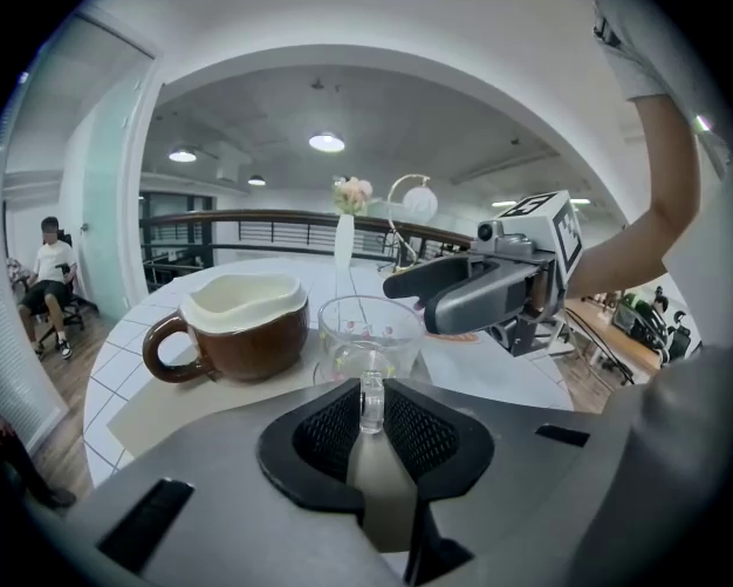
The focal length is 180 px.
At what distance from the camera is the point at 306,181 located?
15.294 feet

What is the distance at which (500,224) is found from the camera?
0.144 metres

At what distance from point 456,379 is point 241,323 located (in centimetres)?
24.8

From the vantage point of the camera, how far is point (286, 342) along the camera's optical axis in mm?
116

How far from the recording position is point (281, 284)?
5.95 inches

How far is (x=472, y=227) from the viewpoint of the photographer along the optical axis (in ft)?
18.154

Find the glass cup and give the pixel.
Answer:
[365, 333]

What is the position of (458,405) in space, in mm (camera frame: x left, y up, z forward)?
(-41, -50, 65)

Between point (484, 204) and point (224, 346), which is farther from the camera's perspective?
point (484, 204)

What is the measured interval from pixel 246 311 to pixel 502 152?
5078 millimetres

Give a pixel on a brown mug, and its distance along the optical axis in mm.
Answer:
[240,333], 91 mm

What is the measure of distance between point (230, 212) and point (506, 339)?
131.6cm

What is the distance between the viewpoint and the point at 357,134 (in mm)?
3180

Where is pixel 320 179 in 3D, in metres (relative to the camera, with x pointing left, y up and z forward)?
(1.394, 3.427, 4.672)

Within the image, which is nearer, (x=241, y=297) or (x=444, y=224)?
(x=241, y=297)

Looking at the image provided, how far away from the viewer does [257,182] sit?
4156 mm

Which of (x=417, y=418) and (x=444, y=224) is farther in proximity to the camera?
(x=444, y=224)

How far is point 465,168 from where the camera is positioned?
3926 millimetres

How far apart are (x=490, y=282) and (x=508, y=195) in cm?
676.0
